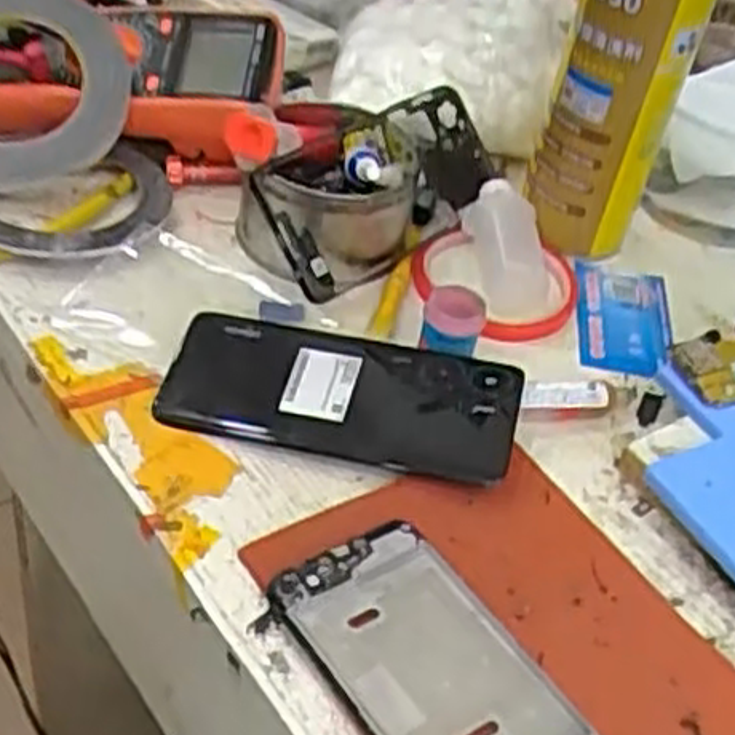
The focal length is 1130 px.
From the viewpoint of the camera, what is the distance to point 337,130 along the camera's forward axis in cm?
64.2

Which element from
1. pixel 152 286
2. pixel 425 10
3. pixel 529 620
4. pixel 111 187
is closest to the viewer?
pixel 529 620

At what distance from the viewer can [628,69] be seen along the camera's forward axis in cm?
57.4

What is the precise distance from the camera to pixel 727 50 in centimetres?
75.6

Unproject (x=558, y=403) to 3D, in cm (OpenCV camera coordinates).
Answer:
(9.3, 1.8, 55.8)

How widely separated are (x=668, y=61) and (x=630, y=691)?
1.011ft

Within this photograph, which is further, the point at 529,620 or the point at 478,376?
the point at 478,376

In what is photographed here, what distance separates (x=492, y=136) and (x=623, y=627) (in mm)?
346

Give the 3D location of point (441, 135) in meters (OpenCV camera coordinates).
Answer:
(0.043, -0.135, 0.668)

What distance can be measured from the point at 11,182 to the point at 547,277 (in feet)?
0.97

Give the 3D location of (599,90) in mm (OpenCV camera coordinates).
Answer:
(118, -141, 586)

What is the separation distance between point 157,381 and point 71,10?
0.811ft

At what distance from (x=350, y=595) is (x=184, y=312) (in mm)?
195

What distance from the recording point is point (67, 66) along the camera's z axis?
65.7 centimetres

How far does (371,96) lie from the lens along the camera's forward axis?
2.357ft

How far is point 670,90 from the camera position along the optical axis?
58.8 centimetres

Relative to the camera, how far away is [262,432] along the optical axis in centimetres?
52.0

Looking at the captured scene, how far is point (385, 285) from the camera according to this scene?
59.9cm

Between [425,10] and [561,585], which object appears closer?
[561,585]

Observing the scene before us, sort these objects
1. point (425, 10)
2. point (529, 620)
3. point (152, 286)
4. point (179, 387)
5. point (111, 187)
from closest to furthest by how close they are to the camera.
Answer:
point (529, 620) → point (179, 387) → point (152, 286) → point (111, 187) → point (425, 10)

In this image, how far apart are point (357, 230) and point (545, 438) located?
145 mm

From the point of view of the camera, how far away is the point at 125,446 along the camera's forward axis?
0.50m
